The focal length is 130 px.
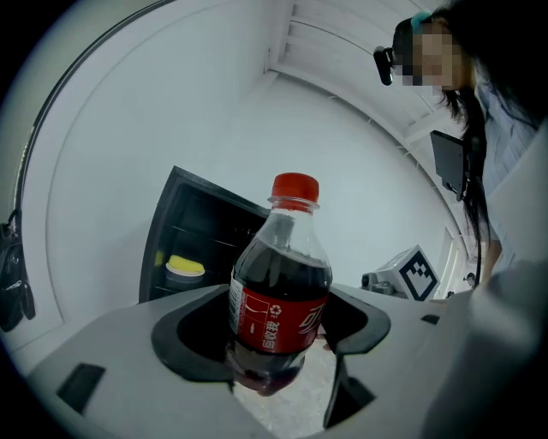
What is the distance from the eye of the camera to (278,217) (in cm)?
8.6

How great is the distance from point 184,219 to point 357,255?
1.477 m

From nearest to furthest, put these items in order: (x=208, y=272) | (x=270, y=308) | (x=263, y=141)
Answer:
(x=270, y=308)
(x=208, y=272)
(x=263, y=141)

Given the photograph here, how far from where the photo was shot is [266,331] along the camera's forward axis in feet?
0.218

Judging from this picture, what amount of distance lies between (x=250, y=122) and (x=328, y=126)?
0.829 metres

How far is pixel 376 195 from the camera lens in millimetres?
1228

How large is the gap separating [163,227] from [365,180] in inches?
64.73

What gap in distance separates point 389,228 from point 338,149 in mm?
1097

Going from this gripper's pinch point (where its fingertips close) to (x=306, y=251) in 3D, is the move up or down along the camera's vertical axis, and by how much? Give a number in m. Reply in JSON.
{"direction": "up", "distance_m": 0.034}

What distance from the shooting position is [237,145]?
1024 mm

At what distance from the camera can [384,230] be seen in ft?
4.060

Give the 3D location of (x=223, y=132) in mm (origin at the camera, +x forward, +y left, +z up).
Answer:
(1003, 460, 792)

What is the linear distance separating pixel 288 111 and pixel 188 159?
1.083m

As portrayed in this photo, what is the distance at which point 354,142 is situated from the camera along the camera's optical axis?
3.970 ft

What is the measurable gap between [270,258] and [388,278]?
179 mm

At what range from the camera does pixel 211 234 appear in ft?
2.062

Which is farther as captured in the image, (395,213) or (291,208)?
(395,213)

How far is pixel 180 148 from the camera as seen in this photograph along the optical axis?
63.6cm

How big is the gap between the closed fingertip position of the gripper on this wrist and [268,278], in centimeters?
4.7

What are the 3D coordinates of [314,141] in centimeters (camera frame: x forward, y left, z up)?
(113.9, -39.8, 77.9)

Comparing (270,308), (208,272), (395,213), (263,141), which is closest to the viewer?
(270,308)

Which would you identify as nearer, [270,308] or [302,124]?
[270,308]

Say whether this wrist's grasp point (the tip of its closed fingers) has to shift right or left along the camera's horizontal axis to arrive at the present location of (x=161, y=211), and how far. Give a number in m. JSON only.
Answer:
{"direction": "left", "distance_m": 0.309}

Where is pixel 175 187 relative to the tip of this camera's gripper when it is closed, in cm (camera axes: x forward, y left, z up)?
(18.3, 27.5, 14.0)

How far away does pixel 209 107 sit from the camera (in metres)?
0.692

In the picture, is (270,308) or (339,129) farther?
(339,129)

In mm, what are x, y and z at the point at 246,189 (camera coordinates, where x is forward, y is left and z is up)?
(1028, 232, 242)
